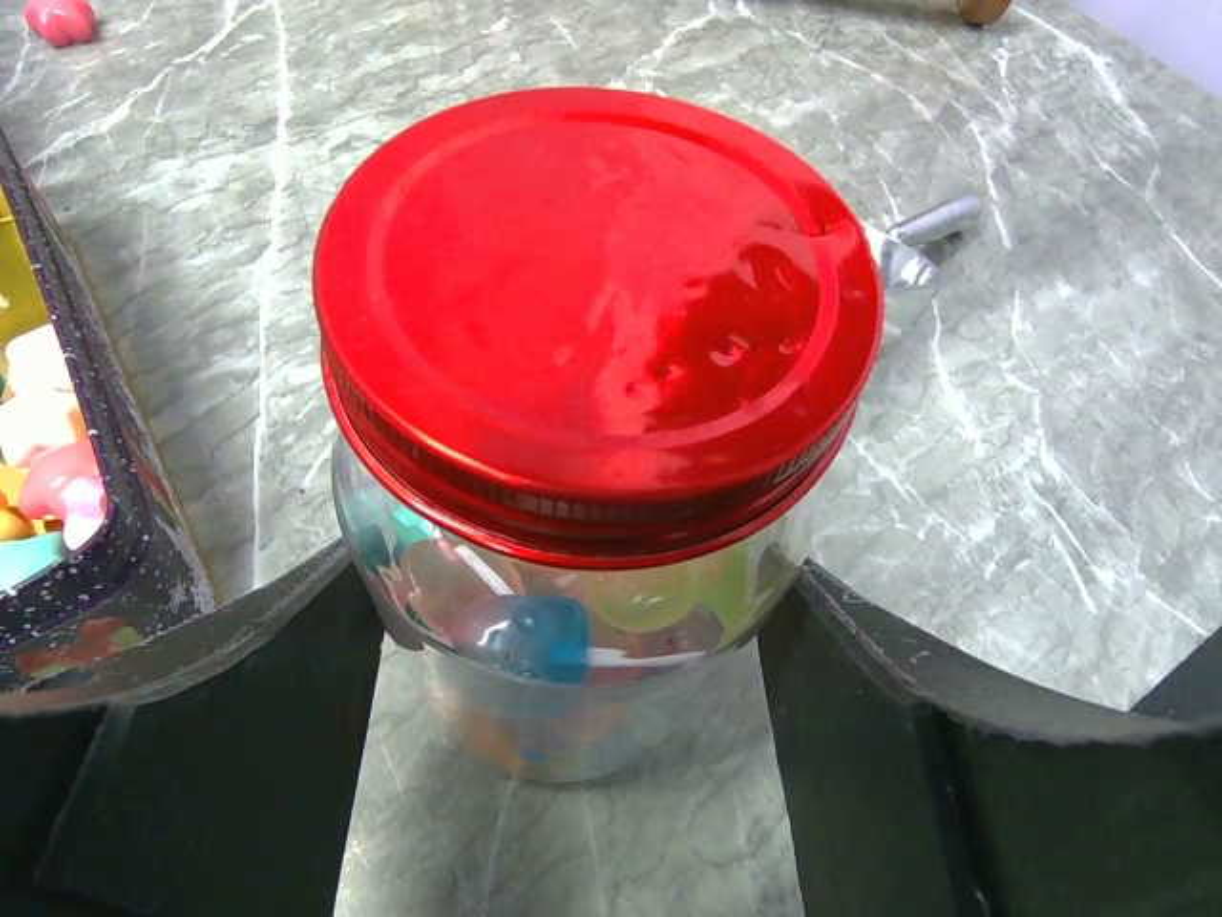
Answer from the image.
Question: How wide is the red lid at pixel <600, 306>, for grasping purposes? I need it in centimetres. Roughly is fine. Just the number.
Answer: 6

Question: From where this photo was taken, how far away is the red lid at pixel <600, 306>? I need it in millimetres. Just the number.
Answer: 78

